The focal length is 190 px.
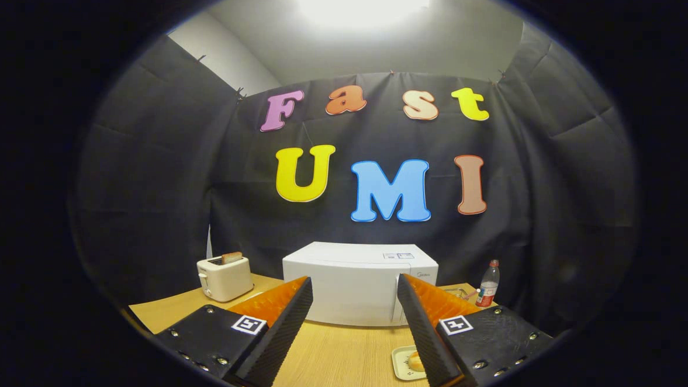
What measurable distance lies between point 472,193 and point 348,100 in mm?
849

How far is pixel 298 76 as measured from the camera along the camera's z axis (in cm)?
227.6

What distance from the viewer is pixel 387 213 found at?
77.9 cm

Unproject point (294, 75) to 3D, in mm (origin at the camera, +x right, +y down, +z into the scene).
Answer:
(-765, -2004, 2243)

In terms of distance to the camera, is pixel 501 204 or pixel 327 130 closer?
pixel 501 204

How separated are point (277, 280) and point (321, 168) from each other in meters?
0.645

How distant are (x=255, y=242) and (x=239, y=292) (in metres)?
0.350

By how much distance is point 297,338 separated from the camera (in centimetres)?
34.1

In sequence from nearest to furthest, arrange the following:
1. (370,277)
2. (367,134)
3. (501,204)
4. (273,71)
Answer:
(370,277), (501,204), (367,134), (273,71)

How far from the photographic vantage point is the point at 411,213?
755 mm

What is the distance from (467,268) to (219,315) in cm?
88.1

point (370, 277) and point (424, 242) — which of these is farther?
point (424, 242)

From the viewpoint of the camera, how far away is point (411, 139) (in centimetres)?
83.0

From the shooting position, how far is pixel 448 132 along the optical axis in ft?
2.597

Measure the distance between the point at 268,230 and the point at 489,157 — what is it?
114.7 centimetres

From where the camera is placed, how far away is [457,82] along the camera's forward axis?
0.849 m

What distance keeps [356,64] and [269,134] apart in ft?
6.358

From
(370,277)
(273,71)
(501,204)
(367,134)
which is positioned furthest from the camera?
(273,71)

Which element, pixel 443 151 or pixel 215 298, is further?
pixel 443 151

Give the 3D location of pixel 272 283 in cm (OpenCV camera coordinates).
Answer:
(-33.6, 46.0, 73.9)

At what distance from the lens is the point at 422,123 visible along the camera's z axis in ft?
2.748

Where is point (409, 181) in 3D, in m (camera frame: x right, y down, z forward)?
(0.279, -0.061, 0.786)

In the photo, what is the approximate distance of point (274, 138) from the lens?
99.7 cm
